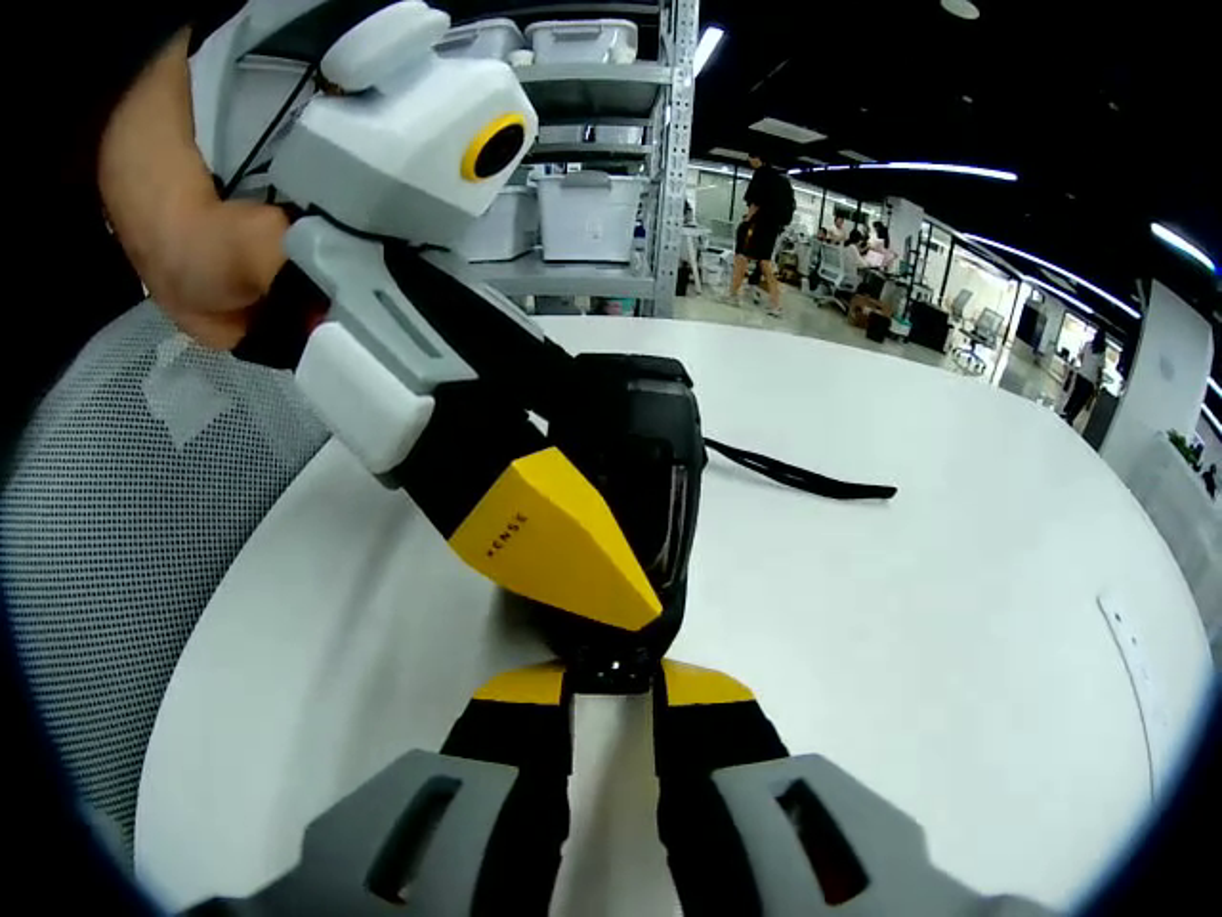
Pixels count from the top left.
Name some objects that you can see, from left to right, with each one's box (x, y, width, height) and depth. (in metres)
- gray plastic storage bin: [456, 185, 84, 77]; 0.971 m
- gray metal shelf: [472, 250, 183, 48]; 0.891 m
- gray metal shelf: [525, 141, 128, 23]; 1.580 m
- gray plastic storage bin: [537, 170, 110, 94]; 0.916 m
- white office chair: [706, 220, 29, 30]; 4.447 m
- white office chair: [811, 243, 48, 70]; 3.827 m
- cardboard box: [848, 294, 46, 35]; 3.592 m

